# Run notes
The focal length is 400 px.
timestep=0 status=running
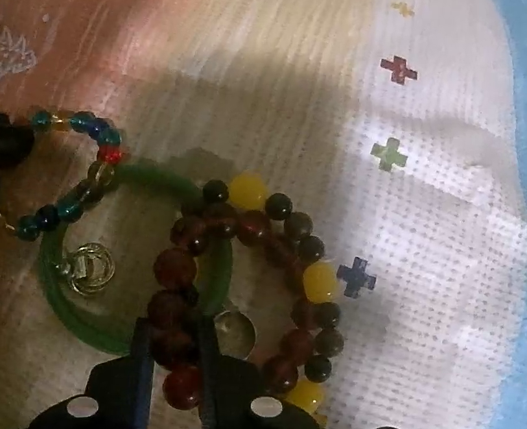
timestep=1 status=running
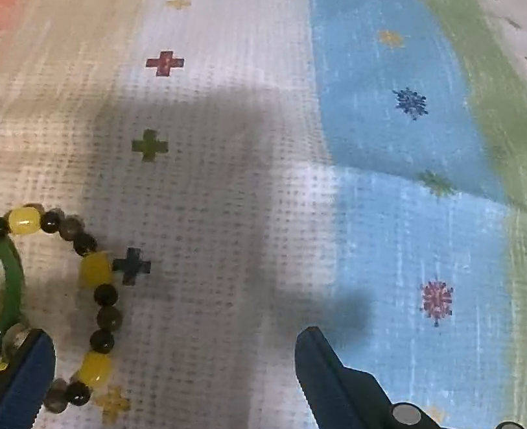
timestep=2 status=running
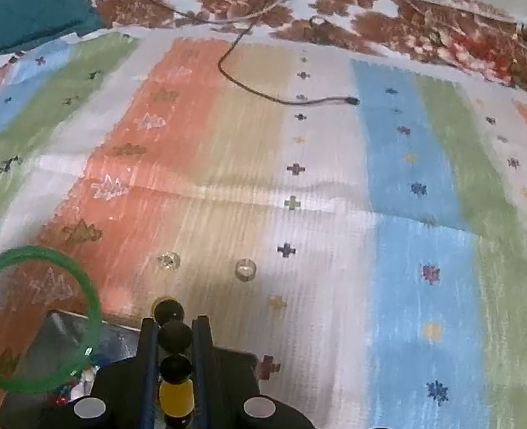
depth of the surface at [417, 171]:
18.1 in.
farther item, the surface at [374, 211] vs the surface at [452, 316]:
The surface at [374, 211].
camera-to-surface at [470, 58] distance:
29.1 in.
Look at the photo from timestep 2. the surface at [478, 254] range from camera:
14.7 in.
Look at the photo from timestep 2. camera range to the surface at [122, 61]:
24.2 in.
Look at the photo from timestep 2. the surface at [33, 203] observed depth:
14.7 in.
